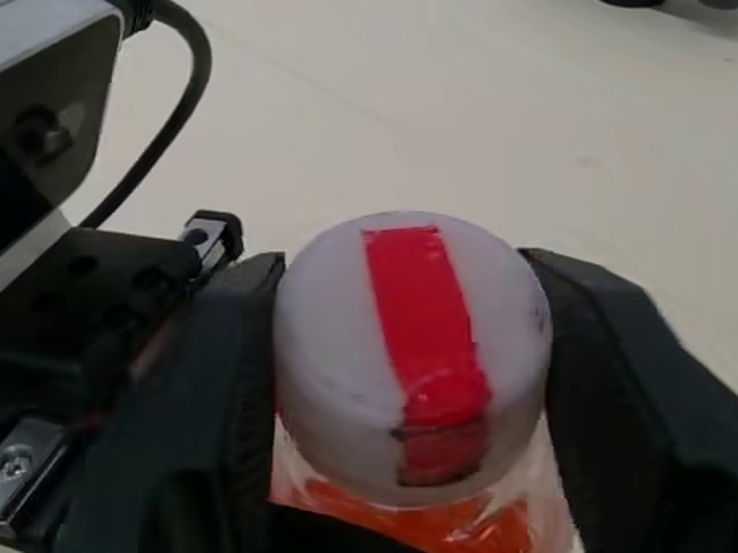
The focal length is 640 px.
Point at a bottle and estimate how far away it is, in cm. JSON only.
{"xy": [412, 318], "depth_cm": 8.2}
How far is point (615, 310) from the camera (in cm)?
7.5
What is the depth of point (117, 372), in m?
0.111
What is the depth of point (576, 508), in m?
0.075
